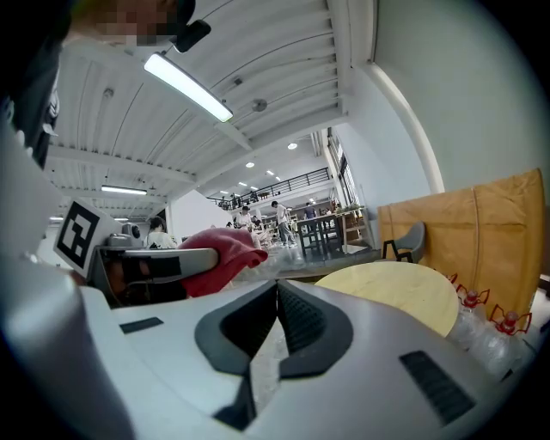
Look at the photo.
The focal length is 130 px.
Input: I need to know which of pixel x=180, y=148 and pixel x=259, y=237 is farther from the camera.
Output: Pixel x=259, y=237 is deeper.
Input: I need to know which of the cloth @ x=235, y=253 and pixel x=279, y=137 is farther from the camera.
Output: Pixel x=279, y=137 is deeper.
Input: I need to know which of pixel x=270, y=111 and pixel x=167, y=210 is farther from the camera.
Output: Pixel x=167, y=210 is deeper.
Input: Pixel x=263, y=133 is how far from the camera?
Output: The depth is 8 ft.
